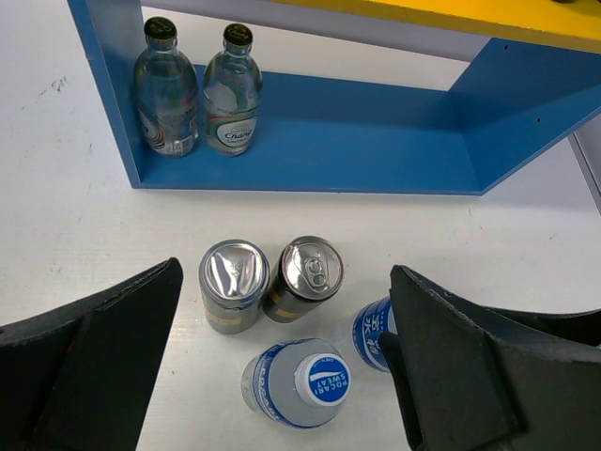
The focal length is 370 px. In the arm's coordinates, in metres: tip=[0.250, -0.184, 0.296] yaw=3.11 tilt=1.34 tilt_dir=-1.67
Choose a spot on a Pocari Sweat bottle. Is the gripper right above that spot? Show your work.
Pocari Sweat bottle: pixel (297, 382)
Going straight down, the gripper lands at: (222, 352)
Offset right in the image: about 0.032 m
Offset up in the image: about -0.037 m
Image right, in the arm's axes = (cos(yaw), sin(yaw)) = (cos(3.11), sin(3.11)) = (-1.000, 0.032)
Image up, in the arm's axes = (-sin(yaw), cos(yaw)) = (-0.032, -1.000)
Move = offset right * image right + offset up * image up = 0.032 * (-1.000, 0.032) + (-0.037) * (-0.032, -1.000) = (-0.031, 0.038) m
Goal = tip + move = (0.250, -0.184) + (-0.031, 0.038) = (0.219, -0.146) m
Length of the move = sqrt((-0.031)^2 + 0.038^2) = 0.049 m
Lined up (within 0.02 m)? 0.049 >= 0.02, so no
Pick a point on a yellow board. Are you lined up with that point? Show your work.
Yellow board: pixel (570, 25)
Going straight down, the gripper lands at: (222, 352)
Offset right in the image: about 0.241 m
Offset up in the image: about 0.242 m
Image right, in the arm's axes = (cos(yaw), sin(yaw)) = (cos(3.11), sin(3.11)) = (-1.000, 0.032)
Image up, in the arm's axes = (-sin(yaw), cos(yaw)) = (-0.032, -1.000)
Move = offset right * image right + offset up * image up = 0.241 * (-1.000, 0.032) + 0.242 * (-0.032, -1.000) = (-0.249, -0.234) m
Goal = tip + move = (0.250, -0.184) + (-0.249, -0.234) = (0.001, -0.418) m
Length of the move = sqrt((-0.249)^2 + (-0.234)^2) = 0.342 m
Lined up (within 0.02 m)? 0.342 >= 0.02, so no
